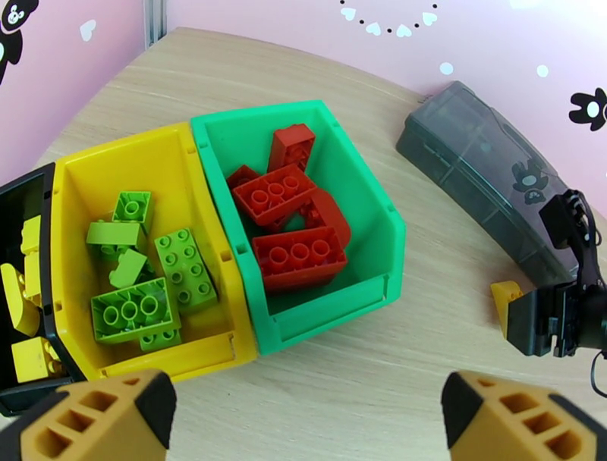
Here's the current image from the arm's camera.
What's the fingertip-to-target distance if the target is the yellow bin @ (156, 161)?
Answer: Looks like 22.2 cm.
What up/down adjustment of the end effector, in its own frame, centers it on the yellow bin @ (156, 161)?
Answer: It's 3.0 cm up in the gripper's frame.
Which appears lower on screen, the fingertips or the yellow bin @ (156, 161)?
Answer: The fingertips are lower in the image.
